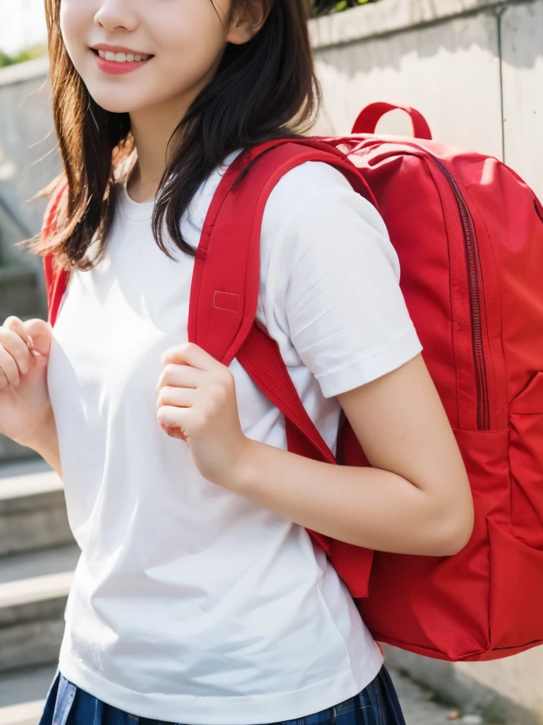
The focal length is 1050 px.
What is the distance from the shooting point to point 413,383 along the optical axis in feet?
3.65

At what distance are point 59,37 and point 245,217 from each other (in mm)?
499

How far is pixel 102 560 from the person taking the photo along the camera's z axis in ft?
4.20

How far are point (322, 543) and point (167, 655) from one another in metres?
0.22

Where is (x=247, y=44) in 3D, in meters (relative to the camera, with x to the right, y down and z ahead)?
(-0.03, -0.40, 1.32)

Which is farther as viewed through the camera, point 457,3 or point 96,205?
point 457,3

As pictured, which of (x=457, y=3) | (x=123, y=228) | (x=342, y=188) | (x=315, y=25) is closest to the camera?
(x=342, y=188)

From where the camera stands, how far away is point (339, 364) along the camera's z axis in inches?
43.0

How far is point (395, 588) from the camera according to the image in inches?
50.4

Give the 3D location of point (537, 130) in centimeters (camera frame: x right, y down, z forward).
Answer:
(59, -52, 234)

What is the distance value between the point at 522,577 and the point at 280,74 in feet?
2.21

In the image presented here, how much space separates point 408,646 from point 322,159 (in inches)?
23.2

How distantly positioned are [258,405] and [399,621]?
321 mm

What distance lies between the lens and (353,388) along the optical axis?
109 cm

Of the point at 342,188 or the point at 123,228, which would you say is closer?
the point at 342,188

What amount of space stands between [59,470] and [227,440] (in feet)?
1.54

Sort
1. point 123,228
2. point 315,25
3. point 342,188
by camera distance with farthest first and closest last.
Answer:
1. point 315,25
2. point 123,228
3. point 342,188

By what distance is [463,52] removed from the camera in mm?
2511

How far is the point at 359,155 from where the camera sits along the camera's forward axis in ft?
4.24

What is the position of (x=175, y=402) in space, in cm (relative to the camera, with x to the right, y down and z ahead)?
(-10, 4, 107)

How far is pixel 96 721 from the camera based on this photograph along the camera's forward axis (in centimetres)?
130

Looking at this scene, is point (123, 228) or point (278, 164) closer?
point (278, 164)

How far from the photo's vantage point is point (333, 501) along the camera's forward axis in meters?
1.13
